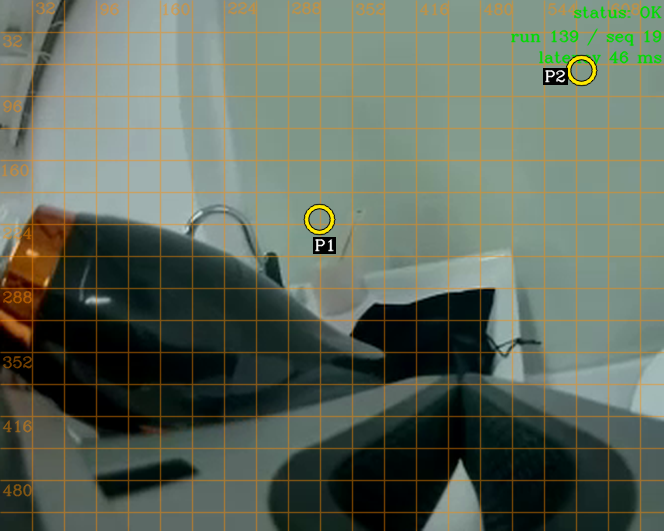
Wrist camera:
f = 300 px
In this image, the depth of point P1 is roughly 32.6 in.
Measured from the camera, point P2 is 15.3 in away.
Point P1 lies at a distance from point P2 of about 29.1 in.
